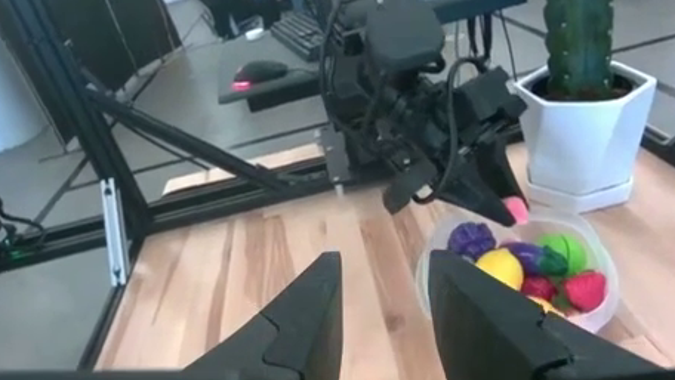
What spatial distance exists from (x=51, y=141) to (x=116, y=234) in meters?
3.94

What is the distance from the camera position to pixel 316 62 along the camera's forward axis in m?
1.10

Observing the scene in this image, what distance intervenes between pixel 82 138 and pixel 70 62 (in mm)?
100

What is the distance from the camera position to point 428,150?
1.430ft

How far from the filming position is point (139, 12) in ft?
15.45

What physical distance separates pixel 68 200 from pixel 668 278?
10.395 ft

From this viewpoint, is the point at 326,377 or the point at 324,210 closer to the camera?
the point at 326,377

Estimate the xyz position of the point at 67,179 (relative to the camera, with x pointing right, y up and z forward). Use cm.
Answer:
(-180.5, 7.0, 319.8)

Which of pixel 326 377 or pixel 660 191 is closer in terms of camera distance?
pixel 326 377

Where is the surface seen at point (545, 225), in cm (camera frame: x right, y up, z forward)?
(21.9, -3.7, 50.1)

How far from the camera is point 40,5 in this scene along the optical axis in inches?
22.43

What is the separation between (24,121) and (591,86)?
14.443 feet

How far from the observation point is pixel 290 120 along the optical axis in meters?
3.05

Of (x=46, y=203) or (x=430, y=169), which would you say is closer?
(x=430, y=169)

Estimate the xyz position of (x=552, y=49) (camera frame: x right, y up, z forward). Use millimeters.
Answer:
(235, 153, 517)

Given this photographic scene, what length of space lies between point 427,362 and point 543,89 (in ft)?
1.14

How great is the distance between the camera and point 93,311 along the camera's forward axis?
24.02 inches

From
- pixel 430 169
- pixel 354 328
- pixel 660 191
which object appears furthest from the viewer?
pixel 660 191

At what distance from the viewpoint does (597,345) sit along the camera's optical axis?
0.207ft

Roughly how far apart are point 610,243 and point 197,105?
357.7cm

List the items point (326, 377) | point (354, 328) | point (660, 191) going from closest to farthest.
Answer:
point (326, 377) → point (354, 328) → point (660, 191)

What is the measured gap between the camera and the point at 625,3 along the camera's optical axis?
152.42 inches

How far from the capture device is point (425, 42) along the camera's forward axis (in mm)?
388
